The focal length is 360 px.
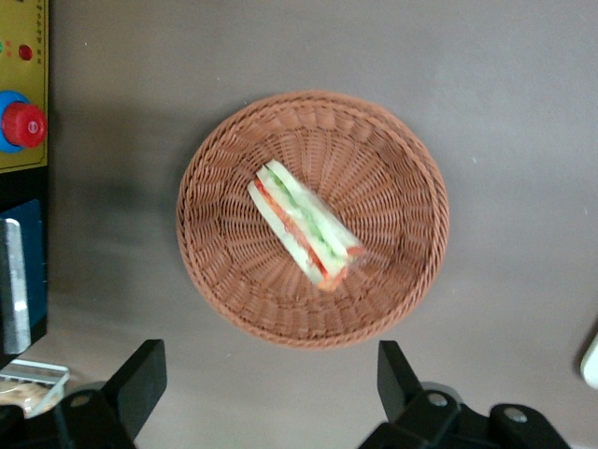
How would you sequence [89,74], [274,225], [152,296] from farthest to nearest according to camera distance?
1. [152,296]
2. [89,74]
3. [274,225]

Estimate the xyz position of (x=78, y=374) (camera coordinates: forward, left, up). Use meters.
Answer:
(0.539, 0.335, -0.217)

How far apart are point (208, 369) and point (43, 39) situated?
44.7 cm

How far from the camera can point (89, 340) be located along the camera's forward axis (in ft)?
1.697

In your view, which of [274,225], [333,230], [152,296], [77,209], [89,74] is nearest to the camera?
[333,230]

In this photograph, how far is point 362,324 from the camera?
1.425 ft

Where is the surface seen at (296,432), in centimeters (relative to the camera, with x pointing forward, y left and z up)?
(56.0, 0.8, -31.5)

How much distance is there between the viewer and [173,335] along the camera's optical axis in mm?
509

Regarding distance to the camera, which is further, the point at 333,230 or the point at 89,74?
the point at 89,74

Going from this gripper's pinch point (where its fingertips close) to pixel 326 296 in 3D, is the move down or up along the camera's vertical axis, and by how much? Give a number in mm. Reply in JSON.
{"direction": "down", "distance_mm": 33}

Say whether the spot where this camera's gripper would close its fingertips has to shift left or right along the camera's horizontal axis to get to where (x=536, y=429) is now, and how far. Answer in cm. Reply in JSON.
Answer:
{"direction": "right", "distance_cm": 7.1}

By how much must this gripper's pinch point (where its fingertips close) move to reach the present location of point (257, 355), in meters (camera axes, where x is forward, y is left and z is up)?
(0.352, 0.051, -0.128)

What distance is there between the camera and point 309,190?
0.410 meters

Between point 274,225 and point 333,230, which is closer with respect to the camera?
point 333,230

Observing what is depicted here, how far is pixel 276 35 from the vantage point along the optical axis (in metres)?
0.378

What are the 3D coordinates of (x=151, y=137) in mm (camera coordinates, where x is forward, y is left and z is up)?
(418, 174, 107)

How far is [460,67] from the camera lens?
381mm

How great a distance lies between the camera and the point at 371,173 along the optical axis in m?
0.408

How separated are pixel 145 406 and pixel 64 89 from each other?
0.410 metres

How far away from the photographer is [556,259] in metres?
0.447

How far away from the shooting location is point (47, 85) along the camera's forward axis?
0.386 meters

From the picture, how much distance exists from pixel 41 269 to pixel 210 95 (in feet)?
0.928

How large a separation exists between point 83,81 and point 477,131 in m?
0.442

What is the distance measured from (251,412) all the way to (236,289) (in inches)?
8.98

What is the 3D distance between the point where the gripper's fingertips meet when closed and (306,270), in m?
0.171

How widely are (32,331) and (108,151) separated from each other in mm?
232

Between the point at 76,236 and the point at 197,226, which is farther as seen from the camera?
the point at 76,236
